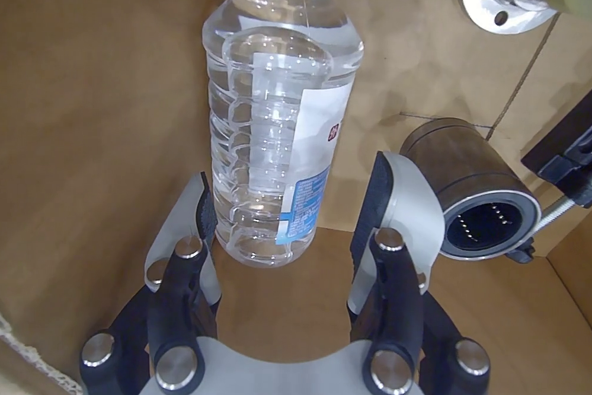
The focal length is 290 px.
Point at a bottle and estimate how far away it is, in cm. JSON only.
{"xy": [284, 54], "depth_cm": 11.3}
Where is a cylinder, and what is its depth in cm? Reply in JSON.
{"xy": [511, 210], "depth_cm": 14.0}
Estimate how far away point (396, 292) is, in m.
0.069
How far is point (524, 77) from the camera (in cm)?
16.0
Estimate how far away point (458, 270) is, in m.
0.215
